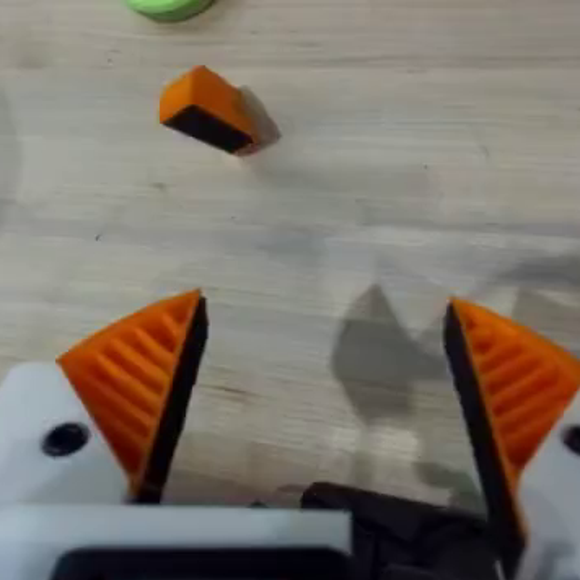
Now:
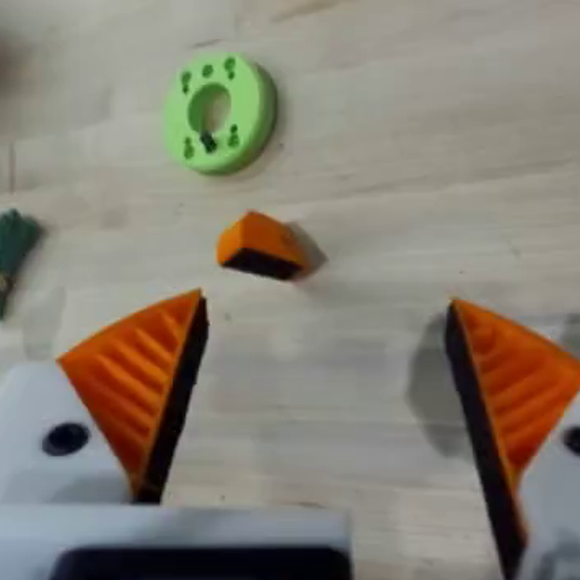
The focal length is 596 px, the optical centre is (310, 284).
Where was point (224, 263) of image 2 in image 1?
[167, 122]
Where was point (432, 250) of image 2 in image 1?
[398, 139]
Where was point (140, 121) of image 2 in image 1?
out of view
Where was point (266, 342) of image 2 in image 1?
[204, 220]
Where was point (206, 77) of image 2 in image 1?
out of view
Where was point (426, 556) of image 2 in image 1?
[350, 450]
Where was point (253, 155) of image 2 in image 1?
[207, 1]
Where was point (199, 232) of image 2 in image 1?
[136, 85]
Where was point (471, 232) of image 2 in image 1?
[443, 124]
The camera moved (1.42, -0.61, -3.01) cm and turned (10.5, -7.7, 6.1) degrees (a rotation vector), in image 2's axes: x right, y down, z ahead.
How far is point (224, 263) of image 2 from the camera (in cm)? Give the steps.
Match in image 1: (167, 122)
Lens distortion: small
Corrected for the turn = (167, 122) rotated by (-10.5, 7.7, -6.1) degrees = (243, 248)
Parallax in x = 243 − 224 = 19 px
Pixels from centre = 243 − 310 = -67 px
Depth = (focal length × move right − pixels from centre × move ahead) ÷ parallax = (596 × 1.42 − (-67) × (-3.01)) ÷ 19 = (846.32 − 201.67) ÷ 19 = 644.65 ÷ 19 = 33.9 cm
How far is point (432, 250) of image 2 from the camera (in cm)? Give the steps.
Match in image 1: (398, 139)
Lens distortion: small
Corrected for the turn = (398, 139) rotated by (-10.5, 7.7, -6.1) degrees = (468, 236)
Parallax in x = 468 − 432 = 36 px
Pixels from centre = 468 − 310 = 158 px
Depth = (focal length × move right − pixels from centre × move ahead) ÷ parallax = (596 × 1.42 − 158 × (-3.01)) ÷ 36 = (846.32 − (-475.58)) ÷ 36 = 1321.9 ÷ 36 = 36.7 cm
